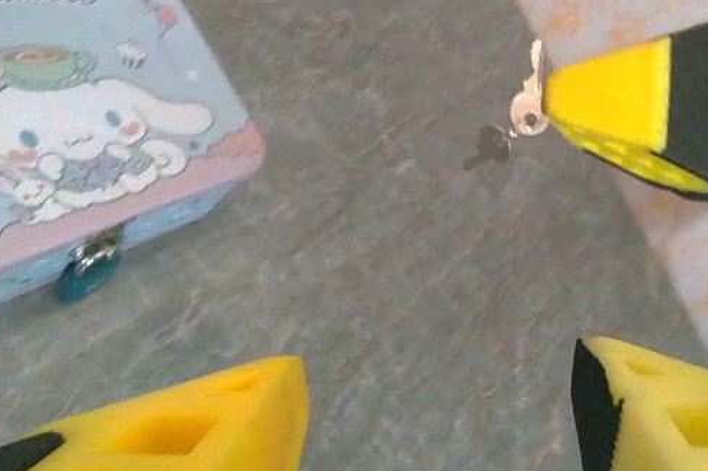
To line up with the gripper, should the glossy blue padlock seen at <86, 273> travel right or left across the picture?
right
Where the glossy blue padlock seen at <86, 273> currently is, that's where the smooth printed tin box seen at <94, 121> should go; what's the move in the camera's left/right, up/down and forward/back directions?
0.5 inches to the left, 2.8 inches down, 0.5 inches forward
